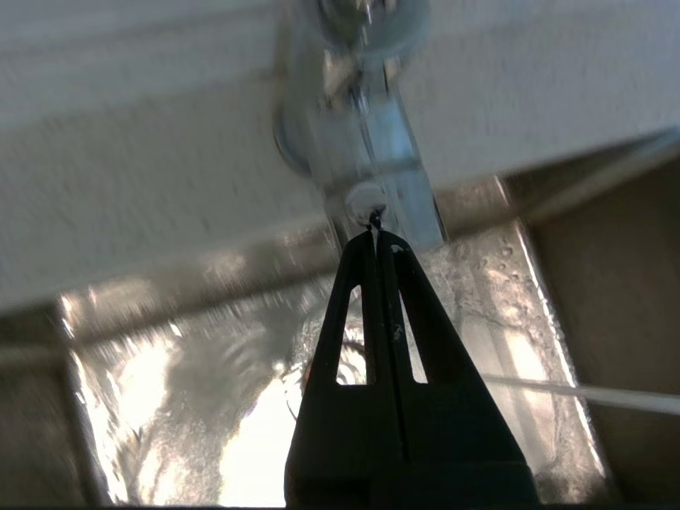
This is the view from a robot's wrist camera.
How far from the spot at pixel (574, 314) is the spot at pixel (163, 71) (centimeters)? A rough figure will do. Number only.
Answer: 43
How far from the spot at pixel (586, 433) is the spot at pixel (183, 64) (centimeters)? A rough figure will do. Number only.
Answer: 51
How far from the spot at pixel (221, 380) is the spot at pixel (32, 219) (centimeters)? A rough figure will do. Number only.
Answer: 26
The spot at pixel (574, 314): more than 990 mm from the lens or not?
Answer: No.
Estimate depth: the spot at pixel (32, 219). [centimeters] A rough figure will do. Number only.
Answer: 23
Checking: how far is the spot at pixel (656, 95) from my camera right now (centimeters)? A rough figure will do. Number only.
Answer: 30
